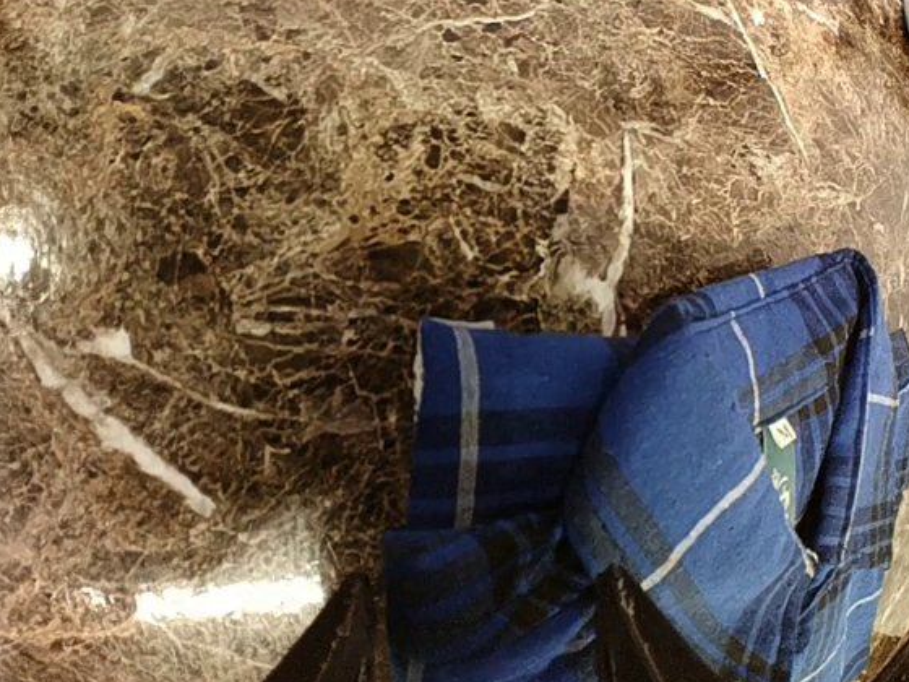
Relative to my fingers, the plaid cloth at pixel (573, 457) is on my right.
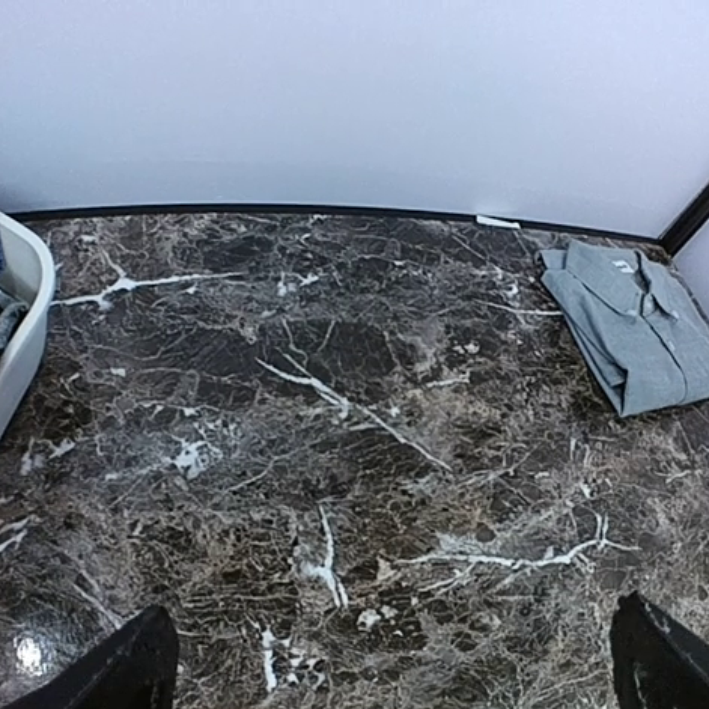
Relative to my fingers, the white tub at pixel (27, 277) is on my left.
